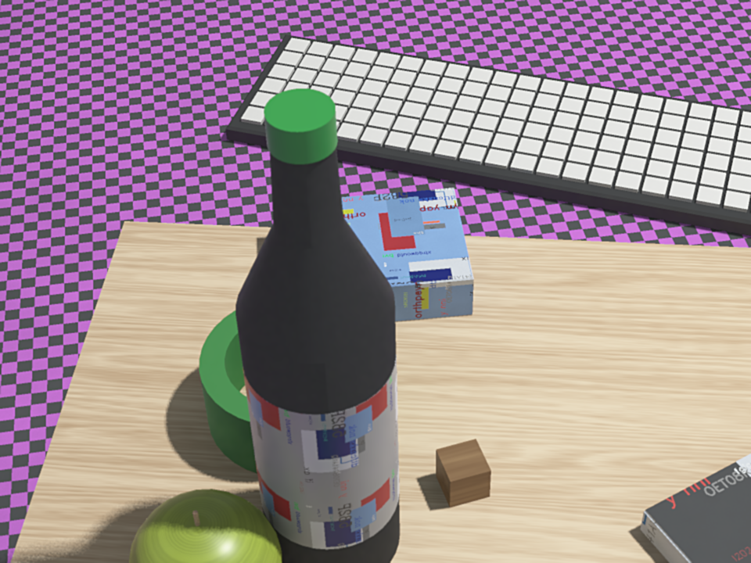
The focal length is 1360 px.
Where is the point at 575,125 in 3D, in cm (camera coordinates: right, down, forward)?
(14.9, -11.6, 101.2)

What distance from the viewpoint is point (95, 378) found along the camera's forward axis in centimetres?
86.5

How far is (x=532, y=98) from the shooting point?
1.038m

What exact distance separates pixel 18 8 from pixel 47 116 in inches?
6.42

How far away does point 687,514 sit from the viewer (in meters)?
0.757

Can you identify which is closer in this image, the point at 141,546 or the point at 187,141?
the point at 141,546

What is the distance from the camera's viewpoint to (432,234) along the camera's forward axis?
0.905 metres

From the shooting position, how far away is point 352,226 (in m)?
0.913

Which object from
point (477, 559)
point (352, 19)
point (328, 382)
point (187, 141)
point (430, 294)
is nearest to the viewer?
point (328, 382)

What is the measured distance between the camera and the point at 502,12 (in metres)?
1.154

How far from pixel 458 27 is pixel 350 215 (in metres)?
0.288

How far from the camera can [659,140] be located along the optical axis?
99.7cm

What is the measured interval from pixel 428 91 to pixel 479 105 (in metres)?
0.042

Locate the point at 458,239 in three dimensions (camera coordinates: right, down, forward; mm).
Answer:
(55, -28, 900)

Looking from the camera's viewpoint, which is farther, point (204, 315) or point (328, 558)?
point (204, 315)

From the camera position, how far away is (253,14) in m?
1.161

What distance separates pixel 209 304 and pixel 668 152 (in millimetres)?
350
